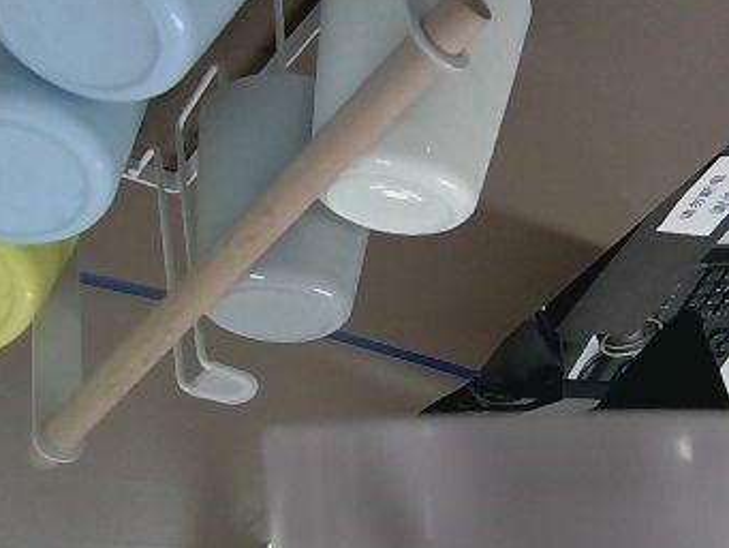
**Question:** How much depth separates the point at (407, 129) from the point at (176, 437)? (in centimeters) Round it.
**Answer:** The range offset of the point at (176, 437) beyond the point at (407, 129) is 43 cm.

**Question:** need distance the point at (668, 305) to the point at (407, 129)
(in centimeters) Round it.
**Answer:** The real-world distance between the point at (668, 305) and the point at (407, 129) is approximately 63 cm.

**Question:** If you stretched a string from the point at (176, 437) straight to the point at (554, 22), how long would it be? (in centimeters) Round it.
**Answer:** Going straight from the point at (176, 437) to the point at (554, 22) covers 42 cm.

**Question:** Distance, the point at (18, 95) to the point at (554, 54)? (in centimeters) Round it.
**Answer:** The distance from the point at (18, 95) to the point at (554, 54) is 31 cm.

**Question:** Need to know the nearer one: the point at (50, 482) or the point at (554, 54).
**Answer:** Between the point at (50, 482) and the point at (554, 54), the one more in the foreground is the point at (554, 54).

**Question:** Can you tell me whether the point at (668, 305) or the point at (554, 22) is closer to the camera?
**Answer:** Of the point at (668, 305) and the point at (554, 22), nearest the camera position is the point at (554, 22).

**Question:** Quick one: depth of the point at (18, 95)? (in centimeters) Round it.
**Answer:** The depth of the point at (18, 95) is 27 cm.

